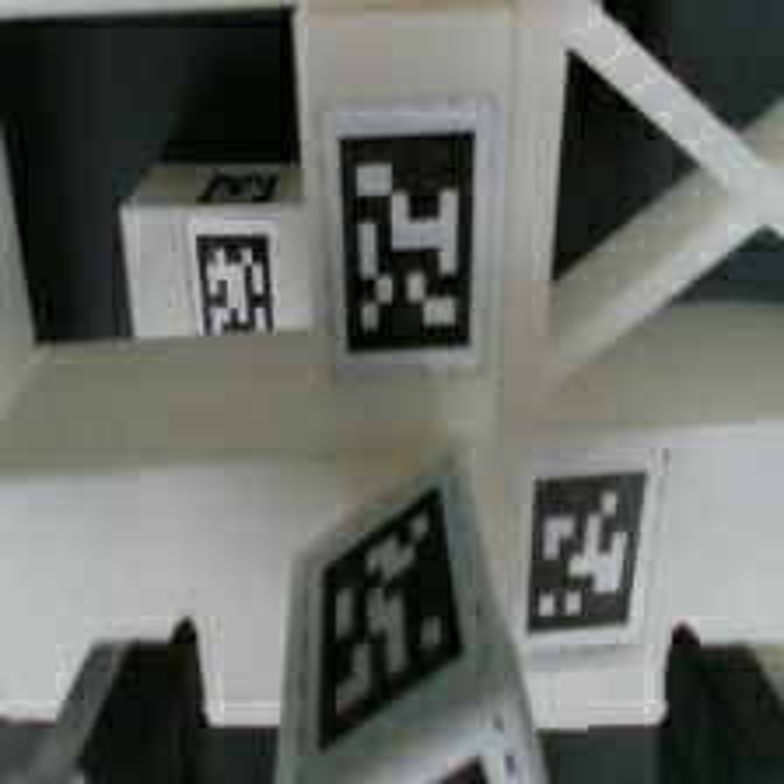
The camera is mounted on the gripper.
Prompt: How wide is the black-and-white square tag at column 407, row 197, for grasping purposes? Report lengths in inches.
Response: ~1.0 in

